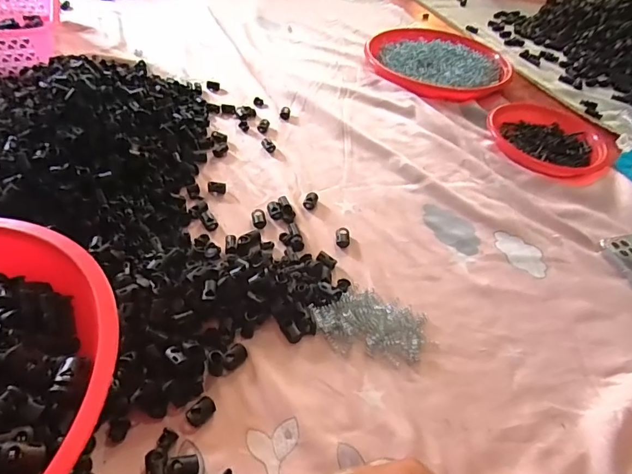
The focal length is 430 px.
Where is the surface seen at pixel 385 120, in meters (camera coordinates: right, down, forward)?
(0.103, -0.173, 0.636)

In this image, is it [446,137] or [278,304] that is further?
[446,137]

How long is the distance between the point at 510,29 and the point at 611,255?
2.321 feet

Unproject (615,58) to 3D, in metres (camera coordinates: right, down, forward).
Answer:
(0.629, -0.375, 0.896)

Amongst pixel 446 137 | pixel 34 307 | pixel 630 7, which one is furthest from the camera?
pixel 630 7

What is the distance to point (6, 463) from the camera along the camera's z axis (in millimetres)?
213

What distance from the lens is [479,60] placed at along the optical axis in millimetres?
781

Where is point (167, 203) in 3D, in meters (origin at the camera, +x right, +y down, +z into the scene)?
(-0.153, -0.035, 0.446)

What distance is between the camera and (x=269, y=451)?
11.83 inches

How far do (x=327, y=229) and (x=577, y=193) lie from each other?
1.160ft

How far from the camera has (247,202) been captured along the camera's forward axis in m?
0.477

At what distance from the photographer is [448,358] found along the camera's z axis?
364mm

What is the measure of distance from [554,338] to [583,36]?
0.873m

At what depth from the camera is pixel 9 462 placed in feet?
0.702

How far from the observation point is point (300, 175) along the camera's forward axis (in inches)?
20.55

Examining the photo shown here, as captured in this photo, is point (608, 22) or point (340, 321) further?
point (608, 22)

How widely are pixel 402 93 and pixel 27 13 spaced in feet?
2.273

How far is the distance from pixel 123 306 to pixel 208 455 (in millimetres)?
129

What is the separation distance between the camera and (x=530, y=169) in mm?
584

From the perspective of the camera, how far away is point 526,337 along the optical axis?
0.388 meters

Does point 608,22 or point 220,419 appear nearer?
point 220,419

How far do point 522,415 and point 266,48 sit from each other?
70.5 cm

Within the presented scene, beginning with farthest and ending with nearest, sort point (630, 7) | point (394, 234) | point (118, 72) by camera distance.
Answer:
point (630, 7) > point (118, 72) > point (394, 234)
